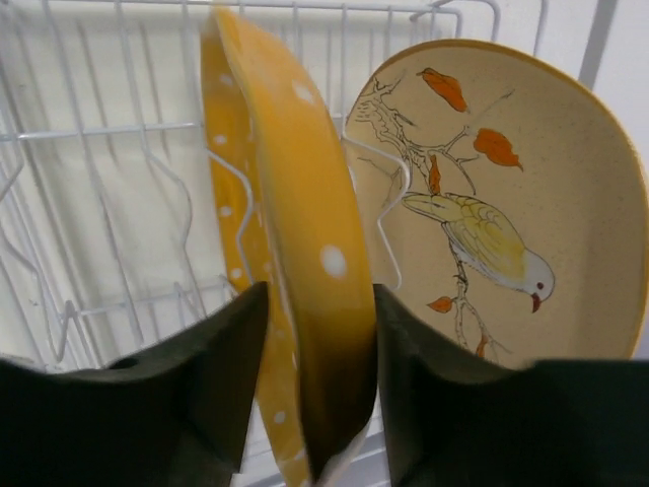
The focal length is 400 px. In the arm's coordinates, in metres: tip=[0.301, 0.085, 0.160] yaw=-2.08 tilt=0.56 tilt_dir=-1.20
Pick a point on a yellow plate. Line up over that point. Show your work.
Yellow plate: at (295, 152)
Going straight down, the gripper lands at: (318, 290)
Error right in the image ≈ -0.009 m
Error up in the image ≈ 0.055 m
Image right, in the arm's axes = (cos(yaw), sin(yaw)) = (cos(-2.08), sin(-2.08)) = (-0.487, -0.873)
Image up, in the arm's axes = (-sin(yaw), cos(yaw)) = (0.873, -0.487)
Move = error right × image right + error up × image up = -0.009 × (-0.487, -0.873) + 0.055 × (0.873, -0.487) = (0.052, -0.019) m
Target = tip + move = (0.301, 0.085) + (0.052, -0.019) = (0.353, 0.066) m
Distance to move = √(0.052² + (-0.019)²) = 0.055 m
Lined up before the move (within 0.02 m)? 0.055 ≥ 0.02, so no
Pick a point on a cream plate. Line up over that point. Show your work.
Cream plate: at (507, 203)
Going straight down, the gripper lands at: (318, 290)
Error right in the image ≈ 0.096 m
Error up in the image ≈ 0.017 m
Image right, in the arm's axes = (cos(yaw), sin(yaw)) = (cos(-2.08), sin(-2.08)) = (-0.487, -0.873)
Image up, in the arm's axes = (-sin(yaw), cos(yaw)) = (0.873, -0.487)
Move = error right × image right + error up × image up = 0.096 × (-0.487, -0.873) + 0.017 × (0.873, -0.487) = (-0.032, -0.092) m
Target = tip + move = (0.301, 0.085) + (-0.032, -0.092) = (0.269, -0.007) m
Distance to move = √((-0.032)² + (-0.092)²) = 0.097 m
Lined up before the move (within 0.02 m)? 0.097 ≥ 0.02, so no
